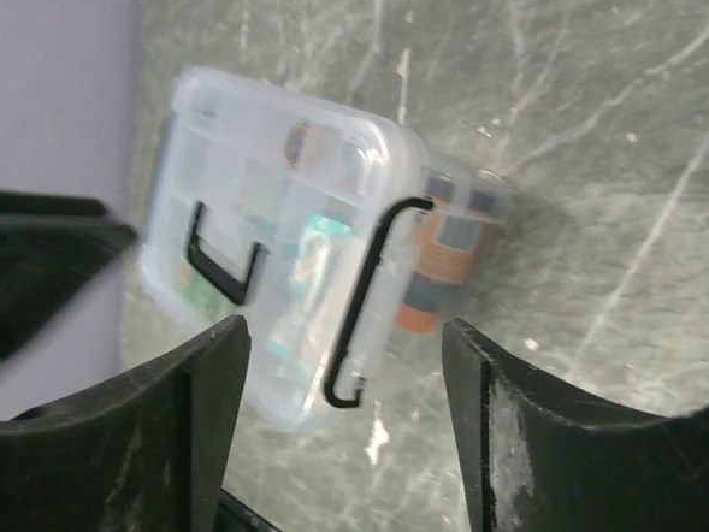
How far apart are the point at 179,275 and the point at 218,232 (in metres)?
0.06

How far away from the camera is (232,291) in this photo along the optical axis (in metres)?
0.28

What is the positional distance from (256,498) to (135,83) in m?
0.60

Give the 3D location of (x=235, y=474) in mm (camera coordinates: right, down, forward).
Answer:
(-127, 222, 501)

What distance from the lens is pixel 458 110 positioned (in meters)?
0.33

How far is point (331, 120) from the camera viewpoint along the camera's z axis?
0.23 meters

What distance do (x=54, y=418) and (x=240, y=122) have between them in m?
0.24

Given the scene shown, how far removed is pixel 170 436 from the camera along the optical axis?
0.290 feet

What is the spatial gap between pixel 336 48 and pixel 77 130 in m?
0.46

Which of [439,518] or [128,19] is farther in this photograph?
[128,19]

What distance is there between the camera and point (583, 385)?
26.9 centimetres

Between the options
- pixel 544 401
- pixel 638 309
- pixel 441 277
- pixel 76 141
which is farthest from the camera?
pixel 76 141

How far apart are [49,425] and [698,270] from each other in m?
0.28

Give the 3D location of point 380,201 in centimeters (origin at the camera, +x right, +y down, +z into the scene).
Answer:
(1.2, -2.8, 20.7)

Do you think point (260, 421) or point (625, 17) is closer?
point (625, 17)

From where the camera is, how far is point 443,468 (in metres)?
0.33

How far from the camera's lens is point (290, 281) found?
249 millimetres

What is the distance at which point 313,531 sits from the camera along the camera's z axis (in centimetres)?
41.6

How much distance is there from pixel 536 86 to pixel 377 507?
0.33 meters

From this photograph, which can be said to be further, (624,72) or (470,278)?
(470,278)

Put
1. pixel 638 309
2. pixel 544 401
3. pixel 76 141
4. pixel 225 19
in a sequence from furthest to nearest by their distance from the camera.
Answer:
pixel 76 141 → pixel 225 19 → pixel 638 309 → pixel 544 401

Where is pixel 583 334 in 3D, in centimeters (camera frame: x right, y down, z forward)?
(13.2, 3.9, 27.0)

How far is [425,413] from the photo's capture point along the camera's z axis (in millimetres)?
341
